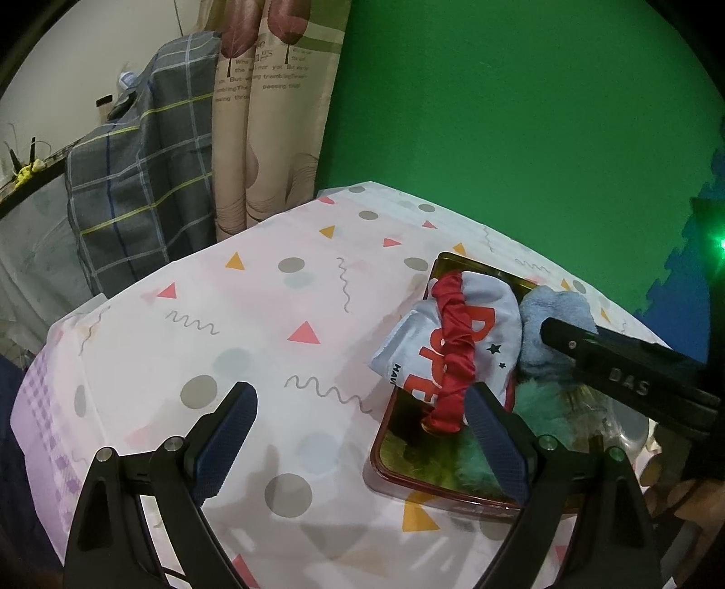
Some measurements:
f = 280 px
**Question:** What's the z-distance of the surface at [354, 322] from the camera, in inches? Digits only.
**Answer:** 10.4

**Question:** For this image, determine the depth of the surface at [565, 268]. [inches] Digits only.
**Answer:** 16.0

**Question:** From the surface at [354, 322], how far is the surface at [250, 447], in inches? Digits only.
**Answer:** 5.8

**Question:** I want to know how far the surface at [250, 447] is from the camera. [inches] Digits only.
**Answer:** 6.6

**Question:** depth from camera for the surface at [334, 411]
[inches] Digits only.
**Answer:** 7.8

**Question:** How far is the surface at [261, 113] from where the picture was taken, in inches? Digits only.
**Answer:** 13.3

